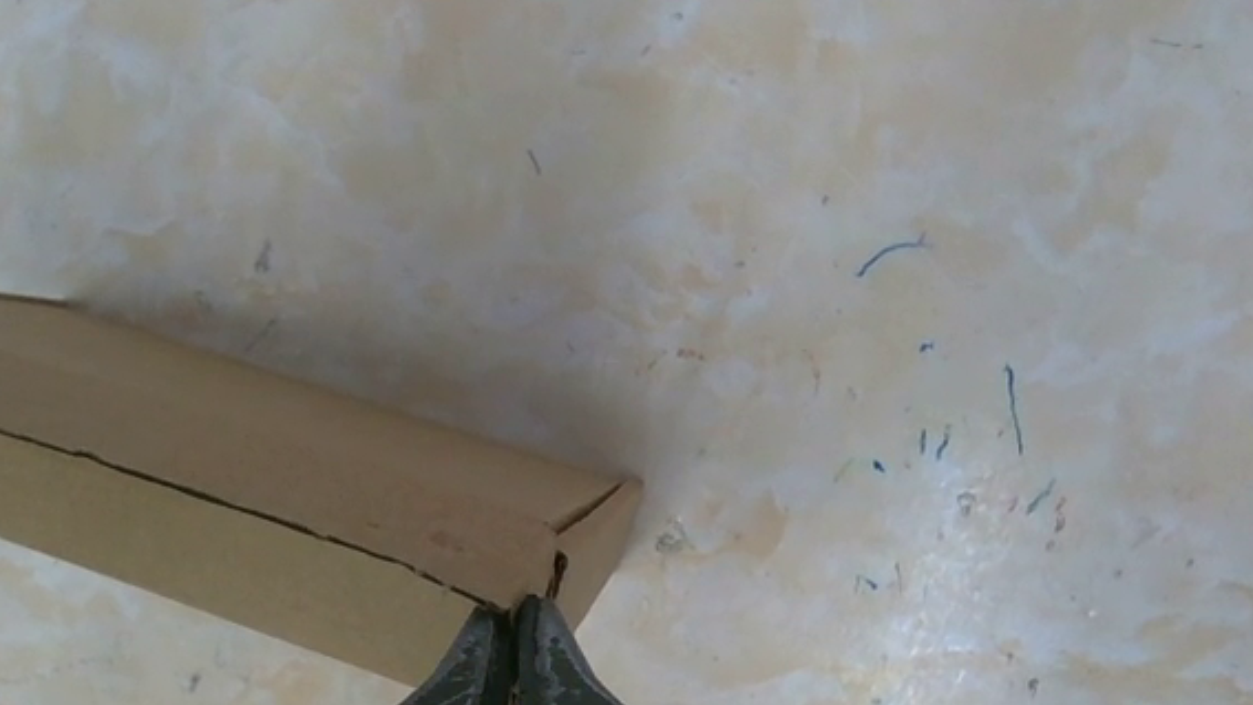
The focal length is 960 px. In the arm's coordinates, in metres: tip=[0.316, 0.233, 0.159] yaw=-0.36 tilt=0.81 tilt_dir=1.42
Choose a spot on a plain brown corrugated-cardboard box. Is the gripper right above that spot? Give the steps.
Plain brown corrugated-cardboard box: at (323, 518)
Where the gripper would land: (608, 535)
Offset right in the picture: about -0.034 m
Offset up in the picture: about 0.014 m
Picture right, in the arm's axes = (cos(yaw), sin(yaw)) = (cos(-0.36), sin(-0.36)) = (0.936, -0.352)
Picture up, in the arm's axes = (-sin(yaw), cos(yaw)) = (0.352, 0.936)
Move = offset right * picture right + offset up * picture up = -0.034 * (0.936, -0.352) + 0.014 * (0.352, 0.936) = (-0.027, 0.025) m
Goal = tip + move = (0.316, 0.233) + (-0.027, 0.025) = (0.289, 0.258) m
Distance to move = sqrt((-0.027)^2 + 0.025^2) = 0.037 m
Lined up (within 0.02 m)? 0.037 >= 0.02, so no
